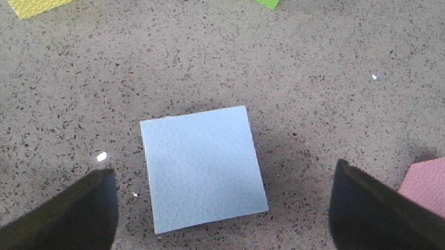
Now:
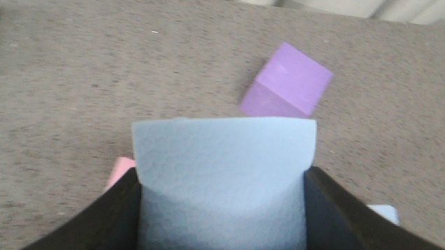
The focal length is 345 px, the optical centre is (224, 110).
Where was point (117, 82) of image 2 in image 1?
[413, 57]
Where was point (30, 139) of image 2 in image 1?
[327, 92]
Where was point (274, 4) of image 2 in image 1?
out of view
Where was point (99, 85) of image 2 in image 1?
[395, 54]
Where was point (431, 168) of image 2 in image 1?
out of view
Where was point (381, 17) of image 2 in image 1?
out of view
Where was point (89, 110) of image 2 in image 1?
[384, 80]
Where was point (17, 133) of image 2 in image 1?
[316, 82]
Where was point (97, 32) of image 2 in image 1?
out of view
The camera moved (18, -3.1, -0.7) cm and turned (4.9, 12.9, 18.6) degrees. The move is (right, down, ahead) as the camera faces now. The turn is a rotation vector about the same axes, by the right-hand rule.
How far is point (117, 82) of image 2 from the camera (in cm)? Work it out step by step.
Match in image 1: (413, 57)
Lens distortion: small
Corrected for the turn = (413, 57) rotated by (-4.9, -12.9, -18.6) degrees = (302, 50)
Disparity in x = 302 - 117 = 185 px
Pixels from centre = 302 - 224 = 78 px
Depth = (focal length × move right - pixels from centre × move ahead) / disparity = (345 × 18 - 78 × (-0.7)) / 185 = (6210 - (-54.6)) / 185 = 6264.6 / 185 = 33.9 cm
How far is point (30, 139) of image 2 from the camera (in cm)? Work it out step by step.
Match in image 1: (327, 92)
Lens distortion: small
Corrected for the turn = (327, 92) rotated by (-4.9, -12.9, -18.6) degrees = (242, 103)
Disparity in x = 242 - 30 = 212 px
Pixels from centre = 242 - 224 = 18 px
Depth = (focal length × move right - pixels from centre × move ahead) / disparity = (345 × 18 - 18 × (-0.7)) / 212 = (6210 - (-12.6)) / 212 = 6222.6 / 212 = 29.4 cm
